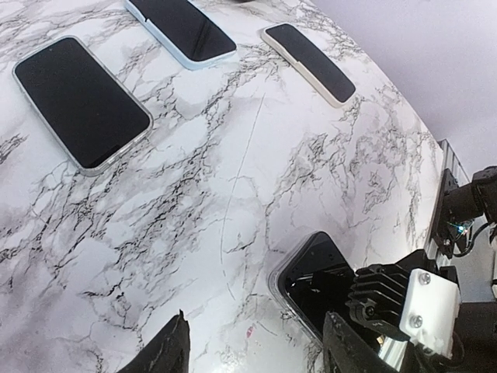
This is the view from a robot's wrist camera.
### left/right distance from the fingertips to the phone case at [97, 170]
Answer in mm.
Seen from the wrist camera, the phone case at [97, 170] is offset from the fingertips by 116 mm to the left.

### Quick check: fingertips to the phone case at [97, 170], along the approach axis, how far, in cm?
The gripper's remaining advance to be level with the phone case at [97, 170] is 9.8 cm.

